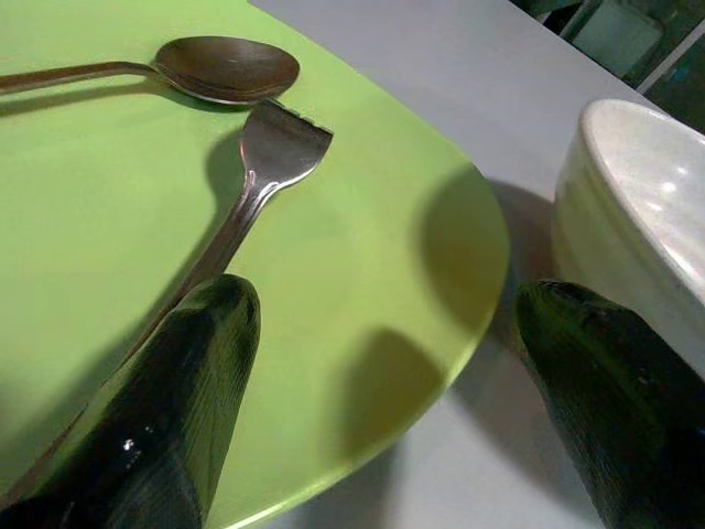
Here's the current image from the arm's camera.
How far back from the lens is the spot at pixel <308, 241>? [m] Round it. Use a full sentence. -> The range from the camera to the spot at pixel <308, 241> is 0.13 metres.
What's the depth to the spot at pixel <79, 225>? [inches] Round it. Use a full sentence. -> The spot at pixel <79, 225> lies at roughly 4 inches from the camera.
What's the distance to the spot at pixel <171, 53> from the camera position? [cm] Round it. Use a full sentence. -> Looking through the camera, the spot at pixel <171, 53> is about 16 centimetres away.
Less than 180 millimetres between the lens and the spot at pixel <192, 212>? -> yep
